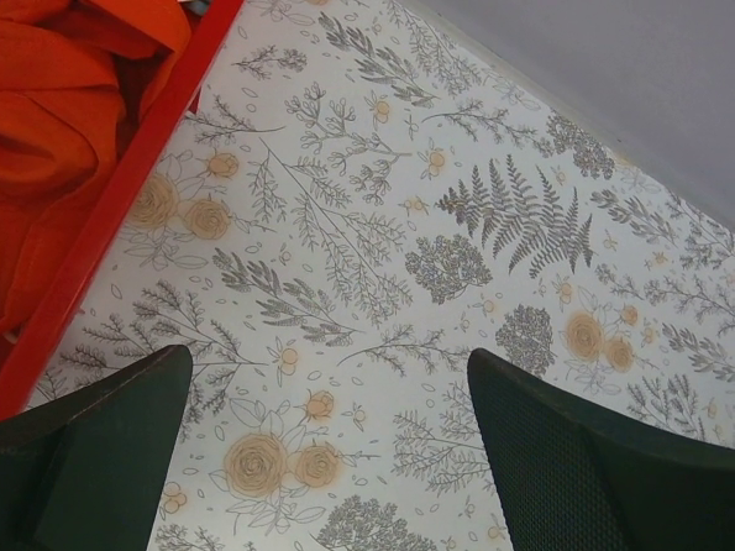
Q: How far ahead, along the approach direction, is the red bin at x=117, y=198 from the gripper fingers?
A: Roughly 99 millimeters.
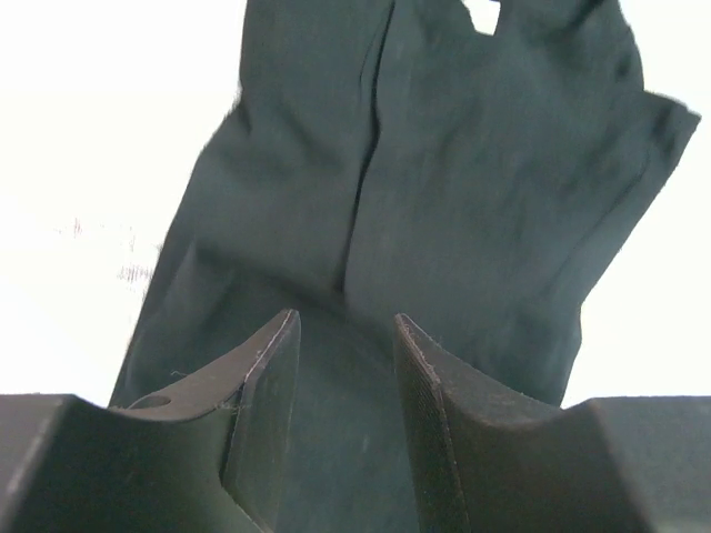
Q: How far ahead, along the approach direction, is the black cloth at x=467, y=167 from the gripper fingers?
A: Roughly 126 millimeters.
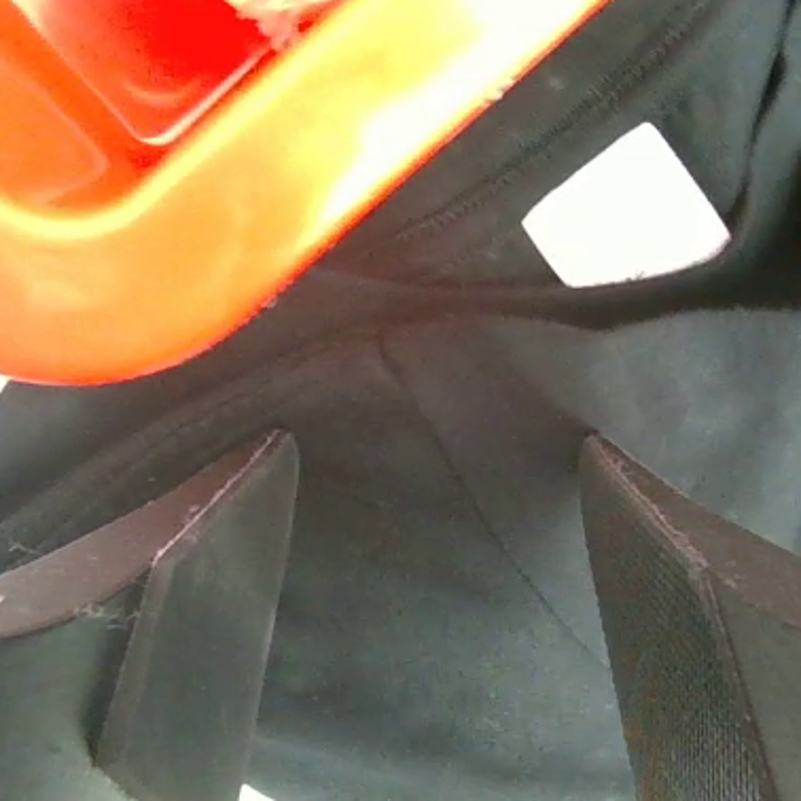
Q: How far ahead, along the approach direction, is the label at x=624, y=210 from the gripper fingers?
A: Roughly 36 millimeters.
